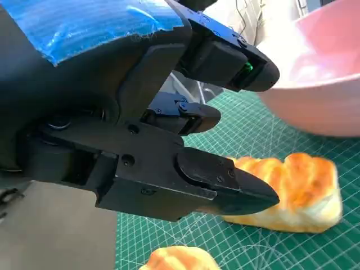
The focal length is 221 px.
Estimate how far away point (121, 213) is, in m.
0.313
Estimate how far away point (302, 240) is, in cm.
16.6
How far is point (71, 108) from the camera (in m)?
0.061
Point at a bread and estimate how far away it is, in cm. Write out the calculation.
Position in the image: (292, 192)
Endpoints: (280, 231), (288, 155)
Span in the image = √((288 − 280)² + (231 − 155)²) = 76 px
Physical span ≈ 6.0 cm
Distance = focal length × physical span ÷ span in the image = 221 × 6.0 ÷ 76 = 17.4 cm
